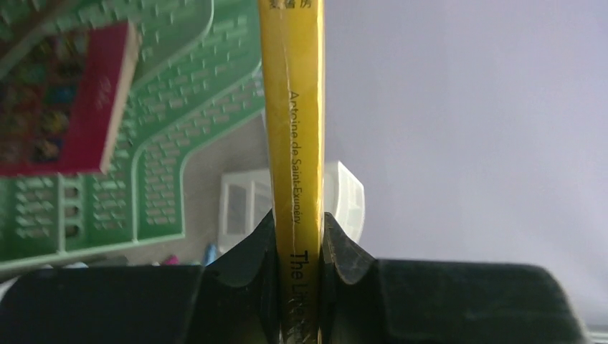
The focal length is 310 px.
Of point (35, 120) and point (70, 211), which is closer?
point (35, 120)

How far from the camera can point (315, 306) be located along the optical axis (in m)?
0.097

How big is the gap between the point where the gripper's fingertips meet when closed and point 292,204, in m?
0.065

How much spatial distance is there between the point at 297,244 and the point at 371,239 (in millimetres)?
892

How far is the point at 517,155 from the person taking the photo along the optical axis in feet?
2.478

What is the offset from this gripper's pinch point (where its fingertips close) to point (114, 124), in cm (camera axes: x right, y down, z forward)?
(-14.2, -5.5, 8.5)

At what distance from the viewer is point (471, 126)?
0.771m

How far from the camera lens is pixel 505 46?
705mm

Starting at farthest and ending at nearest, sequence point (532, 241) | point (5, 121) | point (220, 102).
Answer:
point (532, 241), point (220, 102), point (5, 121)

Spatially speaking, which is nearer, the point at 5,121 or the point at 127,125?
the point at 5,121

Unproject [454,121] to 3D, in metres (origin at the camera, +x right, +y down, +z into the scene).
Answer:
(0.380, -0.129, 0.781)

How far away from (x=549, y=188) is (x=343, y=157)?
0.516 metres

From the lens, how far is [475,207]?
0.819 m

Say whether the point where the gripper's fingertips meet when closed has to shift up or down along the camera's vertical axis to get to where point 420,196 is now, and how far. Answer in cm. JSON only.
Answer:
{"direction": "down", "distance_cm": 4.9}

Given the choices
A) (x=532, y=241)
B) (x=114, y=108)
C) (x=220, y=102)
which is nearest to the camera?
(x=114, y=108)

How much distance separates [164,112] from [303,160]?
1.088 ft

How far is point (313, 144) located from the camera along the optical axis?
7.9 centimetres

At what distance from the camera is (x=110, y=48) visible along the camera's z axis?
25.4 cm

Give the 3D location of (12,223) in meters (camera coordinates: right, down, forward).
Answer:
(-0.303, 0.053, 0.319)

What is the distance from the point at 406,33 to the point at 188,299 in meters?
0.854

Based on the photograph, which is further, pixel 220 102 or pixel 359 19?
pixel 359 19

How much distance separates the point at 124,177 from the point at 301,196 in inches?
14.36

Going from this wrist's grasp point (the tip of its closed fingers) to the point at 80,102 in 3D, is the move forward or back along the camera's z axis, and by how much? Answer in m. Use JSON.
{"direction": "forward", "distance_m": 0.095}

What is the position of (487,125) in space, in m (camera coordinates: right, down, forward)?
(0.452, -0.117, 0.759)

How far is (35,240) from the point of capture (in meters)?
0.303

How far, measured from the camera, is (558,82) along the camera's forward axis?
2.273 ft

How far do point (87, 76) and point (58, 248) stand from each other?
166 millimetres
